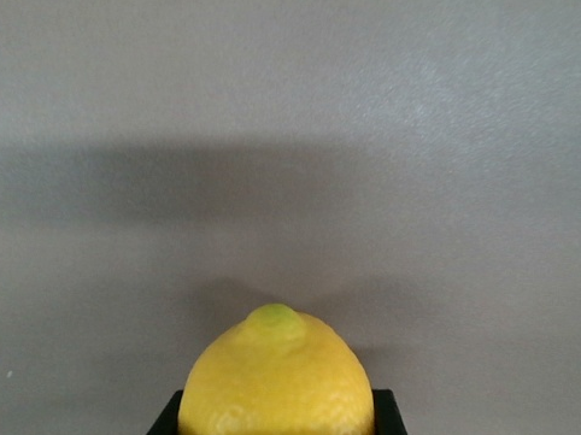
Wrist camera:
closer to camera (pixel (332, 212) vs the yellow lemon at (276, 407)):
The yellow lemon at (276, 407).
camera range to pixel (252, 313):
15.2 cm.
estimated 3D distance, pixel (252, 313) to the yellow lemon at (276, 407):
3.6 cm.
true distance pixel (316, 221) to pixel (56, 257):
10.3 cm.
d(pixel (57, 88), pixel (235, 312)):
10.6 cm.
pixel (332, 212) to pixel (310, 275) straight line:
2.6 cm.
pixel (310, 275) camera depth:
18.1 cm.
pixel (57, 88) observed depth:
17.6 cm.
